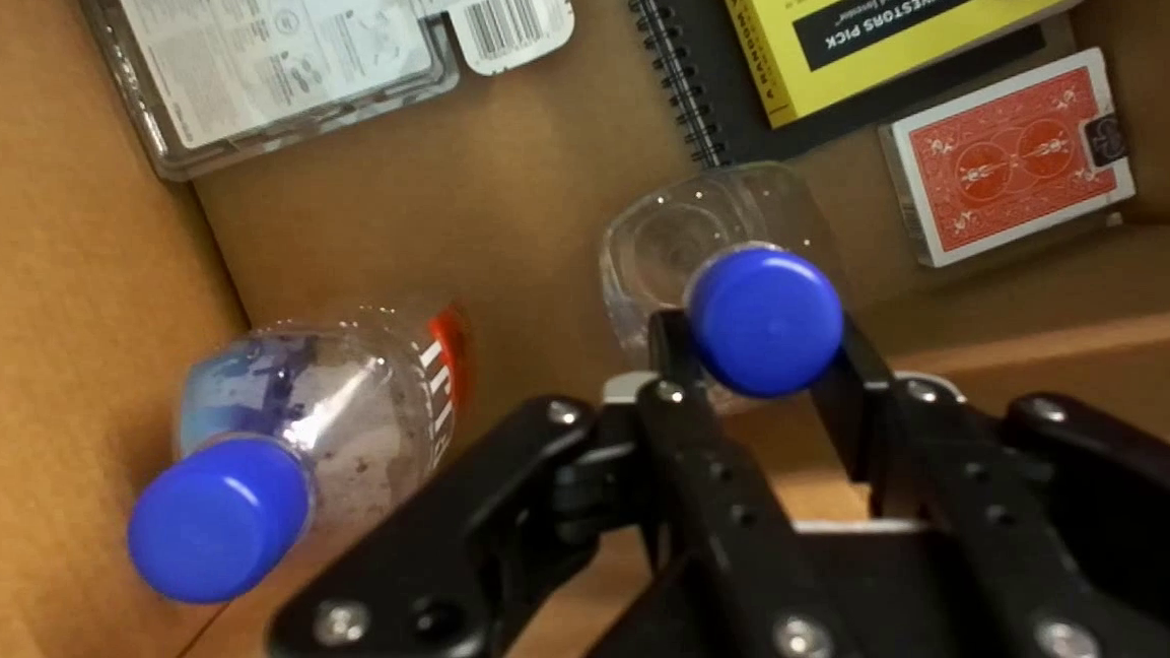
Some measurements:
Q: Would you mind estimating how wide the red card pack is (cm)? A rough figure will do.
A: 7 cm.
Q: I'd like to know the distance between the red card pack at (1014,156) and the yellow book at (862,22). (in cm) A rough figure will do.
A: 9 cm.
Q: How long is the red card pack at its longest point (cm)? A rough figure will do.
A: 9 cm.
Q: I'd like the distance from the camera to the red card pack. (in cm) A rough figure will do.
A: 31 cm.
